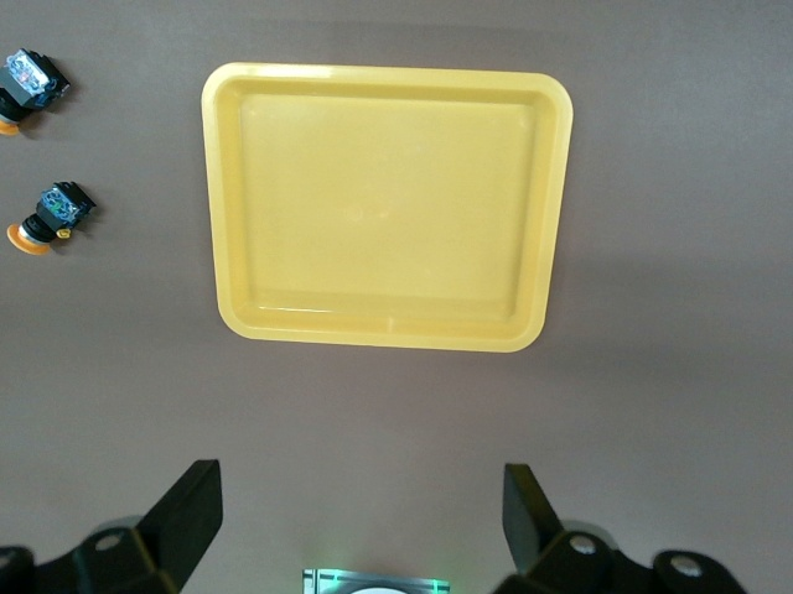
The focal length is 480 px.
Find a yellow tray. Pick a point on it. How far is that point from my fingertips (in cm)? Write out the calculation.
Where the fingertips would meet: pixel (368, 473), depth ≈ 16.4 cm
Yellow tray: pixel (385, 206), depth ≈ 48.1 cm
Ahead = object depth - fingertip depth = 48.1 - 16.4 = 31.7 cm
Right of the fingertips ≈ -0.3 cm
Down from the fingertips ≈ -15.3 cm
Total distance = sqrt(ahead^2 + right^2 + down^2) = sqrt(31.7^2 + (-0.3)^2 + (-15.3)^2) = 35.2 cm
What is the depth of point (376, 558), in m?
0.62
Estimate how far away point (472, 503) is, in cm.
58.7
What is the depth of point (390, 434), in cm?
56.2
